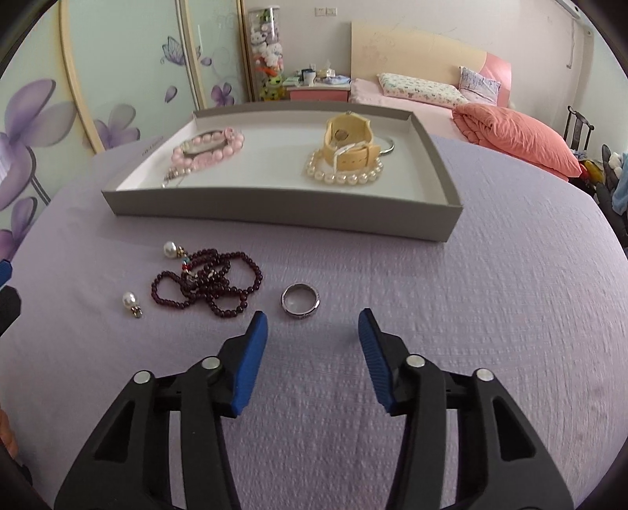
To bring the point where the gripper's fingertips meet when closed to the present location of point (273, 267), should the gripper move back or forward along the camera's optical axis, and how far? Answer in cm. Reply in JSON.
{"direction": "forward", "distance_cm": 2.4}

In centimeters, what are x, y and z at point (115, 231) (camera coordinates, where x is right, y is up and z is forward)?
(-19.9, 2.3, 18.4)

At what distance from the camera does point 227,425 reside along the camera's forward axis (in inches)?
3.69

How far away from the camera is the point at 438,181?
0.584 feet

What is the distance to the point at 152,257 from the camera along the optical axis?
0.161m

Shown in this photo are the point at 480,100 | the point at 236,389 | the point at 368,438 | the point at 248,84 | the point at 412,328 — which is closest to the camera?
the point at 236,389

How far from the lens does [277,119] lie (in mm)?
295

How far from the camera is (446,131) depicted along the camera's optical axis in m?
1.010

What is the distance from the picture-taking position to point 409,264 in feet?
0.497

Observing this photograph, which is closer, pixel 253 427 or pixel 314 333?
pixel 253 427

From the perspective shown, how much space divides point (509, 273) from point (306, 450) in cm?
18.2

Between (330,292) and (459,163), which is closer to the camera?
(330,292)

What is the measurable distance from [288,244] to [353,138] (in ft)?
0.500

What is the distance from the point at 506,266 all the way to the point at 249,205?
0.203 m

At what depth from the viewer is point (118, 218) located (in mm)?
196

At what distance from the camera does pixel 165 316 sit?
13.1 centimetres

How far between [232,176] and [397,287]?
17.9 centimetres

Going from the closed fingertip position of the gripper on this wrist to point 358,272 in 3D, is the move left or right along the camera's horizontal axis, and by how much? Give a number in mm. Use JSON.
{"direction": "right", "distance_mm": 27}

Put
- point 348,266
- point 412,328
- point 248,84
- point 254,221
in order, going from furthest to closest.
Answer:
1. point 248,84
2. point 254,221
3. point 348,266
4. point 412,328

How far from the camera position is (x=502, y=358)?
4.13 inches

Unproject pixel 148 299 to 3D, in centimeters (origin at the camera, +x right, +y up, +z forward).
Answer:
(-11.5, -3.1, 13.8)

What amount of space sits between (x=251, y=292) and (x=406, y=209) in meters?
0.108

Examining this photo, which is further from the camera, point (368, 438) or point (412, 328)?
point (412, 328)

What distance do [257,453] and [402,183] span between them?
228 mm

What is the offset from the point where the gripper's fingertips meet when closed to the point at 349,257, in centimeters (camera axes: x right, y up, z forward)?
(2.2, 3.4, 2.7)

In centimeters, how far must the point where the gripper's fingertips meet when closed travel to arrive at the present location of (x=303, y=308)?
1.0

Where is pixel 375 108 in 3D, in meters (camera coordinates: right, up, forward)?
(0.081, 0.191, 0.268)
